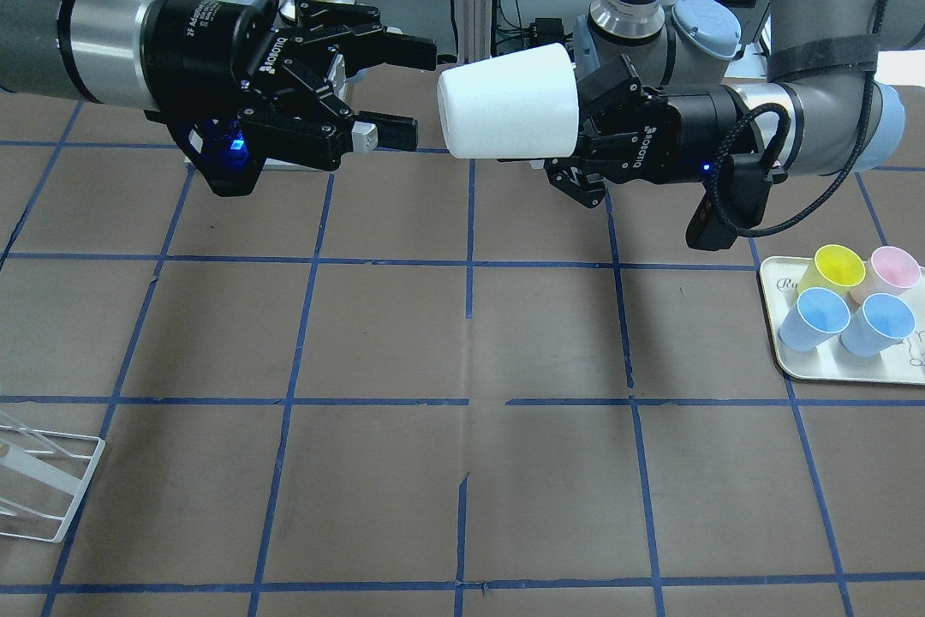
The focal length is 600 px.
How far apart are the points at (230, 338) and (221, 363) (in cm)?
3.9
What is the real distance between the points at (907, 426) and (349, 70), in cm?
88.3
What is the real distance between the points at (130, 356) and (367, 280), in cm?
35.1
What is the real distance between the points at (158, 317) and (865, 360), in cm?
107.2
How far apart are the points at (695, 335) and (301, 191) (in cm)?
70.5
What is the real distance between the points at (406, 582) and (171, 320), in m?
0.525
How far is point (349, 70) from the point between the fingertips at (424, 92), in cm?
6.7
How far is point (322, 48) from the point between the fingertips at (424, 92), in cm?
7.4
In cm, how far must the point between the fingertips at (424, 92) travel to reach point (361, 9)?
8.8
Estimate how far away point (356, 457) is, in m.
0.804
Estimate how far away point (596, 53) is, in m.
0.919
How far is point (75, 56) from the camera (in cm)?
36.9
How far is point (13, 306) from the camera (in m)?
0.898
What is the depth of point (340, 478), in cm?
79.2
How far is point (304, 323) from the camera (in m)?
0.902
